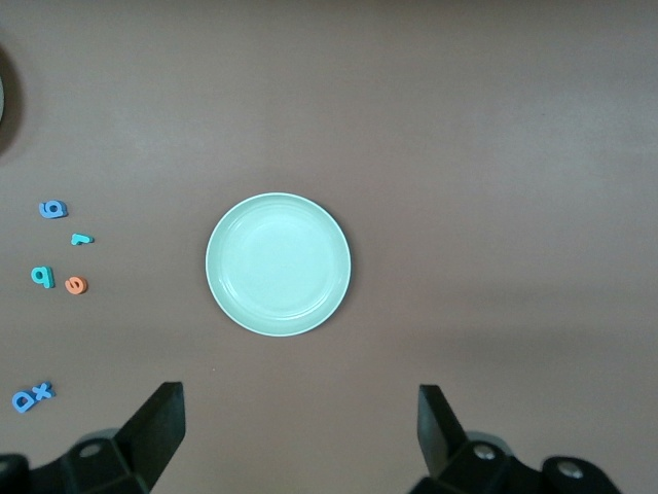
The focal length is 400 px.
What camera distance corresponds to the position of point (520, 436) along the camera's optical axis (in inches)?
23.38

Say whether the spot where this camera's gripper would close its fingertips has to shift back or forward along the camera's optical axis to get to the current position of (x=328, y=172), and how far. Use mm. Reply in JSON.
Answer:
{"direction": "forward", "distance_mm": 388}

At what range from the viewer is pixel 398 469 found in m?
0.607

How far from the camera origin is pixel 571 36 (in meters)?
0.521

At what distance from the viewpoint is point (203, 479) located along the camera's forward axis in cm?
61.9

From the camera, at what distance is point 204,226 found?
567mm

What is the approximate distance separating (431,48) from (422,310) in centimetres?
35.8

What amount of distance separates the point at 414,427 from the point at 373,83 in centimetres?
50.1

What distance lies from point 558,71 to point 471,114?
12.7 centimetres

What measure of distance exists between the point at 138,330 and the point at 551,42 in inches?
27.77

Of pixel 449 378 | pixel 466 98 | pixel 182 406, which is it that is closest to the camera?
pixel 182 406

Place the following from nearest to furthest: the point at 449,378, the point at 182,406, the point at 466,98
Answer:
the point at 182,406 → the point at 466,98 → the point at 449,378

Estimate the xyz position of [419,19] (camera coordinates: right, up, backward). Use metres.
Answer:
(0.117, 0.304, -0.523)

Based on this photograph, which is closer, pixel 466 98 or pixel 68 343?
pixel 466 98

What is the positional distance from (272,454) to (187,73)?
57.0 cm

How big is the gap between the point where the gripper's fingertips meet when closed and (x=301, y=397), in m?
0.464

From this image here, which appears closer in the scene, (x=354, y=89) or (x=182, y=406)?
(x=182, y=406)

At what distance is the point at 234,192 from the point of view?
0.559 meters

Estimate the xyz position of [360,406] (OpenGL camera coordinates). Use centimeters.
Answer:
(4.3, -23.6, -59.5)

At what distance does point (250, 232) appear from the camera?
559mm

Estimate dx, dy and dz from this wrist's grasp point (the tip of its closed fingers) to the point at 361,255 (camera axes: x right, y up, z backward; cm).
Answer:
(5.3, 5.0, -40.2)

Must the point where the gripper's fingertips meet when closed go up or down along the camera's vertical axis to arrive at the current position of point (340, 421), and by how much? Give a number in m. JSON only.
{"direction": "down", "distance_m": 0.201}

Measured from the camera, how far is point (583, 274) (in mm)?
560

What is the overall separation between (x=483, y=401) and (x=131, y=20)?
2.409 ft

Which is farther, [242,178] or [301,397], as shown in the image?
[301,397]

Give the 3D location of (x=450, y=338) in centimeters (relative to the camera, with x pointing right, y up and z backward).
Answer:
(17.3, -13.0, -57.8)

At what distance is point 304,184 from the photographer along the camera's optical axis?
1.822ft
